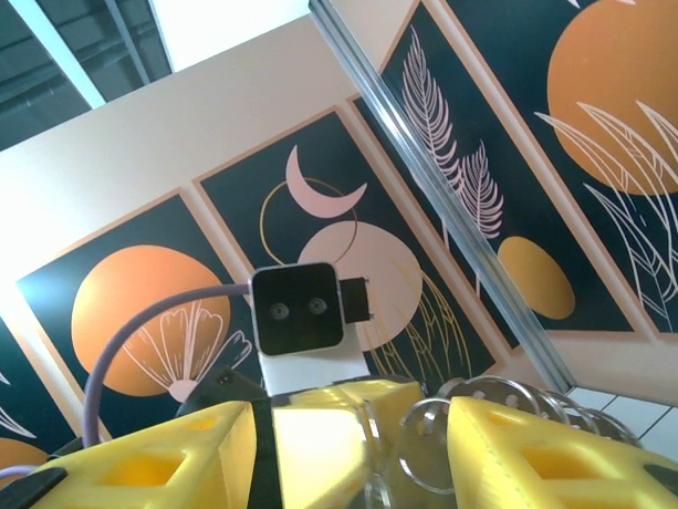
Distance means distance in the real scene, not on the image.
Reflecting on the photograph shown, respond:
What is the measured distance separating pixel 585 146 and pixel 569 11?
0.165 meters

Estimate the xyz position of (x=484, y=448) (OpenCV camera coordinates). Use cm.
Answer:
(2.4, 3.1, 6.9)

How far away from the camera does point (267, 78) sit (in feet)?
2.837

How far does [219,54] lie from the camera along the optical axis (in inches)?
33.42

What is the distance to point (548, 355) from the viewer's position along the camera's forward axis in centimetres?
87.2

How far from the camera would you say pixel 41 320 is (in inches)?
28.51

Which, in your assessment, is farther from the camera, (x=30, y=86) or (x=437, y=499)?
(x=30, y=86)

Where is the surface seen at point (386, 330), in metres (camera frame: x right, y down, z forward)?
(0.092, 0.147, 0.847)

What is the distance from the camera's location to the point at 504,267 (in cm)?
86.8

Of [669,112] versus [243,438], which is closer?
[243,438]

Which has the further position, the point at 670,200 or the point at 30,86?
the point at 30,86

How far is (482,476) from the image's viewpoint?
7.1 cm

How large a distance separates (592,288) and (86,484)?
76.9 centimetres

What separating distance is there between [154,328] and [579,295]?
72.8cm

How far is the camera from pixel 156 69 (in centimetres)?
270.9

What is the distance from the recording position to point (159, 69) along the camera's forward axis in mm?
2717

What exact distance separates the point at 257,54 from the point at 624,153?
2.197 ft

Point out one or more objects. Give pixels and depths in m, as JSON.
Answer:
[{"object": "aluminium post", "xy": [452, 199], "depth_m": 0.882}]
